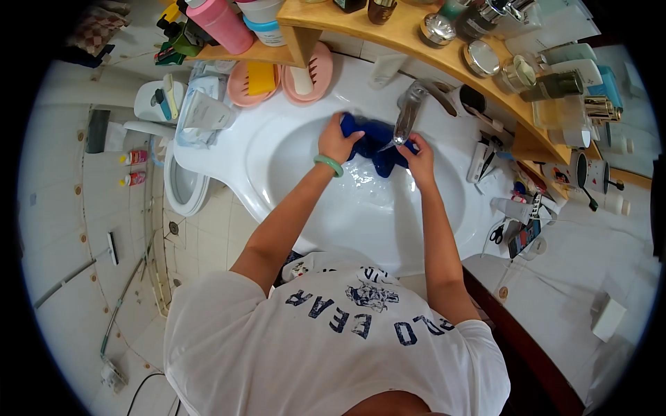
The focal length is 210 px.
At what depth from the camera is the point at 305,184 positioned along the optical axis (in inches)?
15.07

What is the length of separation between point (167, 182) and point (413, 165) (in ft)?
4.150

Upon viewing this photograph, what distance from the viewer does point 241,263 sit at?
0.303m

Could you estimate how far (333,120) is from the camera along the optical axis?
424 millimetres

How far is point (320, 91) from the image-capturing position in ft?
1.378

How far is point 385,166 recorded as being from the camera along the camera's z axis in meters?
0.626

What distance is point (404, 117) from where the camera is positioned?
15.44 inches

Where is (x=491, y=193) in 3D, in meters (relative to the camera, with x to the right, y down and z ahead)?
(0.444, -0.044, 0.523)

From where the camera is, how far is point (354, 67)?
0.435 metres

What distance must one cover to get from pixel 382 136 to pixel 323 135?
6.99 inches

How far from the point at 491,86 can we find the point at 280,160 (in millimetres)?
471

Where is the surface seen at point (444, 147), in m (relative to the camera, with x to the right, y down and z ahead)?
(0.271, -0.161, 0.505)

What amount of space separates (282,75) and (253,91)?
7.7cm

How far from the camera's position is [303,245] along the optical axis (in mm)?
560

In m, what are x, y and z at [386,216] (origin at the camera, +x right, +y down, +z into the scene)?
(0.136, 0.026, 0.655)

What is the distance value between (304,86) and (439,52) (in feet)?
1.119

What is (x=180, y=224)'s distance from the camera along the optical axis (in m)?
1.435
